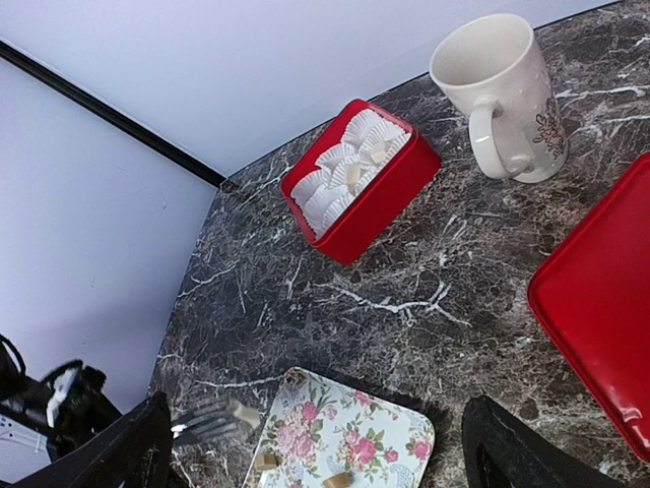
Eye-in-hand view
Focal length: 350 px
Input: If you cropped rows off the bottom of the photo one at a time, which of the cream mug or the red lid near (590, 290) would disappear first?
a. the cream mug b. the red lid
Output: b.
Input: Looking from the camera, on which side of the cream mug would you fail to find the red lid, left or right?
a. left b. right
Output: a.
Input: Reading the image from its right edge, does the cream mug come later than the red lid?
a. yes b. no
Output: a.
